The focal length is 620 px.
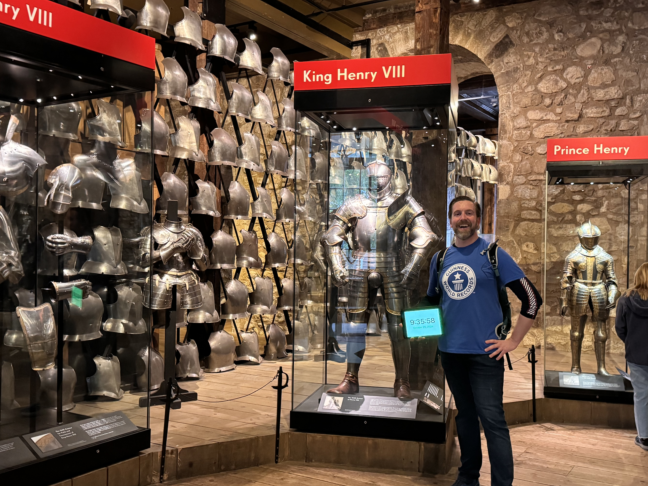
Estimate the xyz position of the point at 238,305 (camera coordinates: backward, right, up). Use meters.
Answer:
(-5.98, -0.83, -0.60)

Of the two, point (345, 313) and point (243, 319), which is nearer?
point (345, 313)

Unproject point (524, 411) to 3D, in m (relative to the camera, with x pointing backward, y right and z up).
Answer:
(-4.96, 1.62, -1.36)

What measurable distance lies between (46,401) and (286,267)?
404 cm

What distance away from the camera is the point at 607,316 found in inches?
210

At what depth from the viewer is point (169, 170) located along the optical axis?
230 inches

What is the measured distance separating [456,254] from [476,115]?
10791 mm

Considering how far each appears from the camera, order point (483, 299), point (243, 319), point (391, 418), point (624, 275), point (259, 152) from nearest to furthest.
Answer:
point (483, 299)
point (391, 418)
point (624, 275)
point (259, 152)
point (243, 319)

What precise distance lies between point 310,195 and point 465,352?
5.29ft

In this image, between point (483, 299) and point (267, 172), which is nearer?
point (483, 299)

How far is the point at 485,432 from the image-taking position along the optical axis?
2969 mm

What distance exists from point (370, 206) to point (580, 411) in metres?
2.59

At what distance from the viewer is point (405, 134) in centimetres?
397

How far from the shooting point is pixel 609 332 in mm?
5350

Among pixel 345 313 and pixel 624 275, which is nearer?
pixel 345 313

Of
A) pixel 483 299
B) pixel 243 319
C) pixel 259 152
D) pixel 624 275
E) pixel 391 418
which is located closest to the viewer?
pixel 483 299

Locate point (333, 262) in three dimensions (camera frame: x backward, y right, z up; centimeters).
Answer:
(-404, 6, -13)

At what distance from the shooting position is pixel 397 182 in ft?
13.0

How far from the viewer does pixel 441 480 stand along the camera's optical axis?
11.6 ft

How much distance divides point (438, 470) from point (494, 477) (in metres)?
0.73

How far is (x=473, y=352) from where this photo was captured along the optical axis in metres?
2.99

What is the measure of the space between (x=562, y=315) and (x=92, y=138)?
13.4 feet

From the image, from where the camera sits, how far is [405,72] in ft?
12.4
